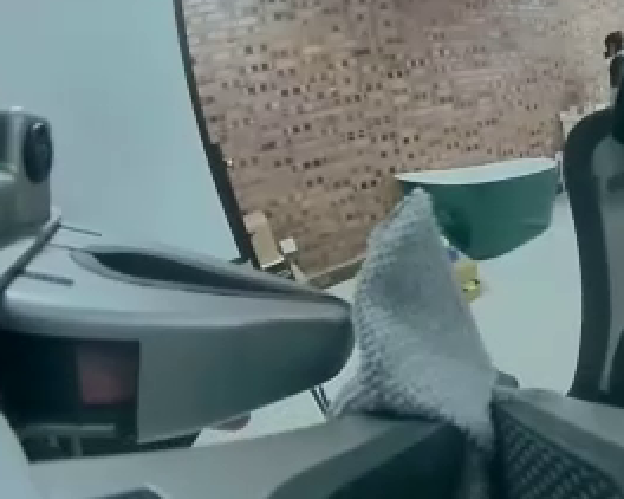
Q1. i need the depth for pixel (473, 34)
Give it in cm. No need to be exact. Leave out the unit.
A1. 226

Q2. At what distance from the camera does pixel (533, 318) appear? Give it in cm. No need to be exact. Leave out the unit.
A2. 146

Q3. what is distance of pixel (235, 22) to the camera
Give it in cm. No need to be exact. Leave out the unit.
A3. 202

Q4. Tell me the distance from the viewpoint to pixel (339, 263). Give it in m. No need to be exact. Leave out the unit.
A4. 2.56

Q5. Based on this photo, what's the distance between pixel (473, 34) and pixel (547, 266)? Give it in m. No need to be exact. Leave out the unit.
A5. 1.87

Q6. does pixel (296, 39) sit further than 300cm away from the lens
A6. no

